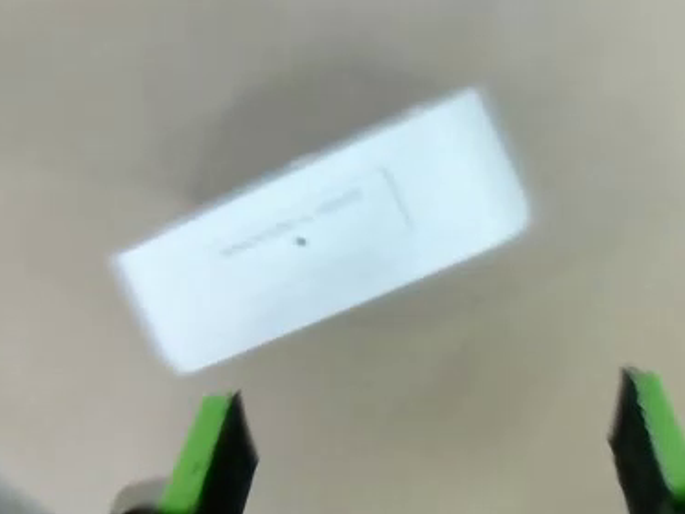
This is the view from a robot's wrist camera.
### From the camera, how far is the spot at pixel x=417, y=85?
25.3 centimeters

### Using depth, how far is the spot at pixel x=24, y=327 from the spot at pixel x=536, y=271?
24.6 centimeters

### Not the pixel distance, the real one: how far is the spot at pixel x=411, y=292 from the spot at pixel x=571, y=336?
7.5 centimeters

